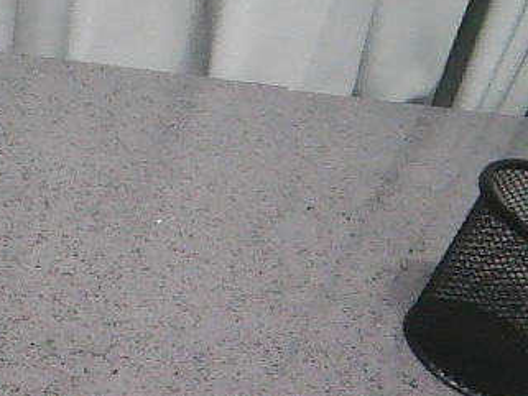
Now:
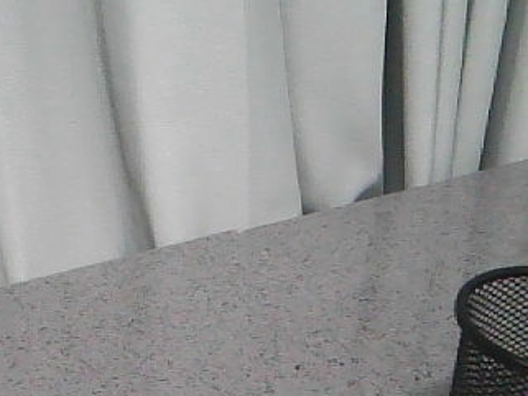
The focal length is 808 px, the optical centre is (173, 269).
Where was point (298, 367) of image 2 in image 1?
[310, 208]
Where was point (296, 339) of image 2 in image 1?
[315, 188]
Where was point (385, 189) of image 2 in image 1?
[433, 104]
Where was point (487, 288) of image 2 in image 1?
[512, 168]
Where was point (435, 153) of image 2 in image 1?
[491, 85]
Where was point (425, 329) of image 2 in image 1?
[431, 218]
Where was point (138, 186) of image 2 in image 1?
[214, 12]
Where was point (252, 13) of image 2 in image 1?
out of view
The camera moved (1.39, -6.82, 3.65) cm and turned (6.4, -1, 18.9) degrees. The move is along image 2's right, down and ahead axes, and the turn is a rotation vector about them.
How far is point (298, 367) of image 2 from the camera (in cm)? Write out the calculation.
In image 1: (310, 208)
Lens distortion: small
Corrected for the turn = (310, 208) rotated by (-6.4, 1, -18.9) degrees = (311, 253)
Parallax in y = 253 - 367 = -114 px
Pixels from centre = 253 - 269 = -16 px
Depth = (focal length · move down - pixels from centre · move ahead) / parallax = (808 · (-6.82) - (-16) · 3.65) / (-114) = (-5510.56 - (-58.4)) / (-114) = -5452.16 / (-114) = 47.8 cm
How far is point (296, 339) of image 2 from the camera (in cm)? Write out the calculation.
In image 1: (315, 188)
Lens distortion: small
Corrected for the turn = (315, 188) rotated by (-6.4, 1, -18.9) degrees = (309, 233)
Parallax in y = 233 - 339 = -106 px
Pixels from centre = 233 - 269 = -36 px
Depth = (focal length · move down - pixels from centre · move ahead) / parallax = (808 · (-6.82) - (-36) · 3.65) / (-106) = (-5510.56 - (-131.4)) / (-106) = -5379.16 / (-106) = 50.7 cm
